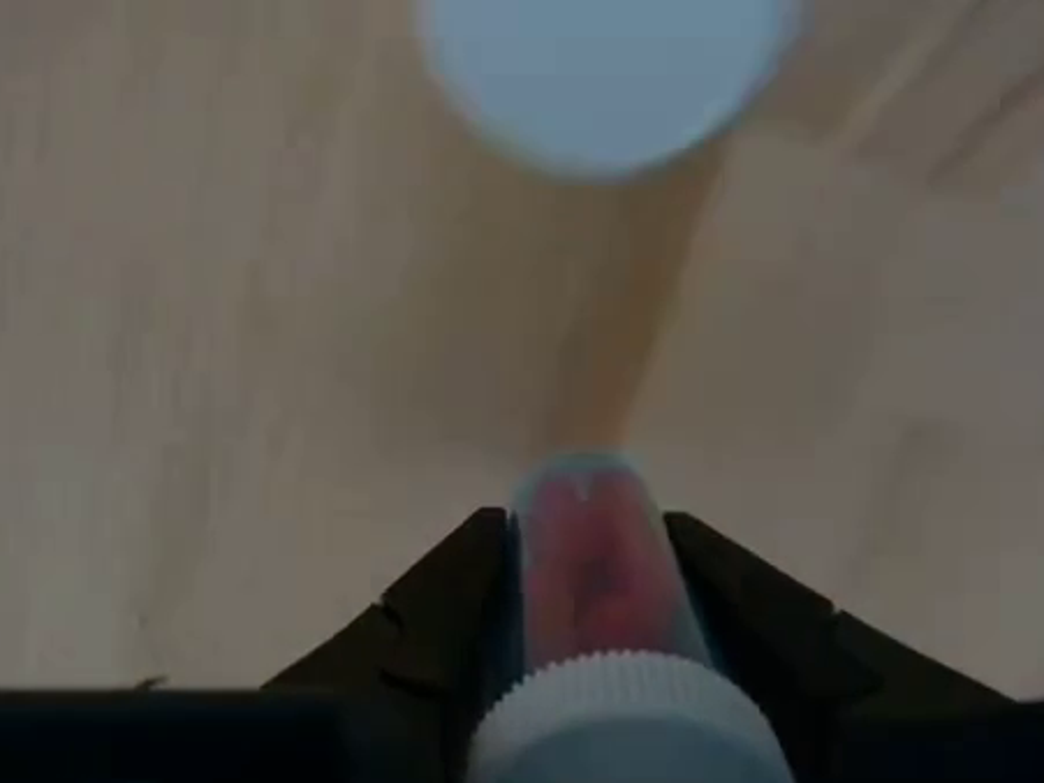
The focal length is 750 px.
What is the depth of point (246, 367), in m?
0.122
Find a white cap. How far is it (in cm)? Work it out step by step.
Location: (623, 744)
Edges: (473, 743), (776, 743)
Apparent size = 776 - 473 = 303 px
Real size: about 2.2 cm
Depth = focal length * real size / apparent size = 750 * 2.2 / 303 = 5.4 cm
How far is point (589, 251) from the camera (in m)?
0.117
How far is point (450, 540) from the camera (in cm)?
9.4
